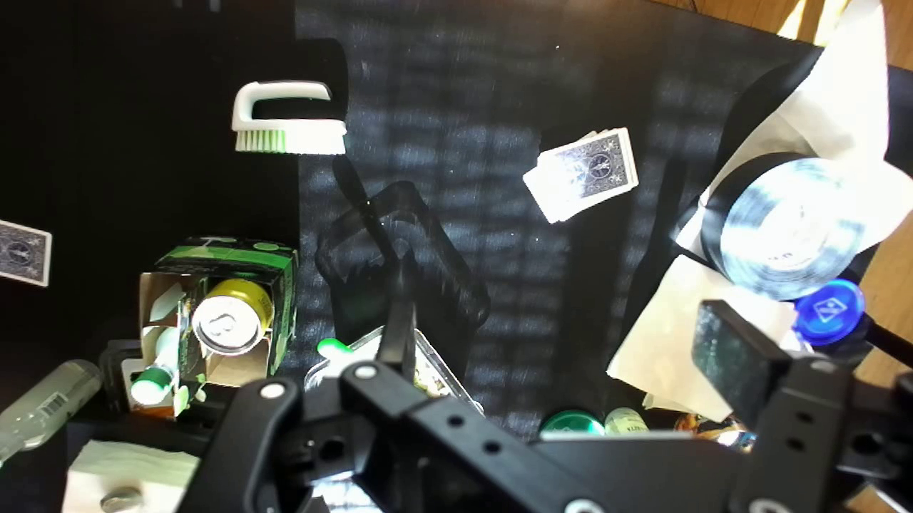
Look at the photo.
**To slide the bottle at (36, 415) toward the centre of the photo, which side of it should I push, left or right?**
left

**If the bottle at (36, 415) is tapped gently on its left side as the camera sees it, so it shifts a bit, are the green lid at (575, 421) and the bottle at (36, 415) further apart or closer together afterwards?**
closer together

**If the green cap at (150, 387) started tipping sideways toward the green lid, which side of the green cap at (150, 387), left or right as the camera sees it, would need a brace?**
right

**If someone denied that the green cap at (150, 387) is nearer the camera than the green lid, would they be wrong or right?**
wrong

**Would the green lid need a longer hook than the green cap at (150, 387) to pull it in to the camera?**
yes

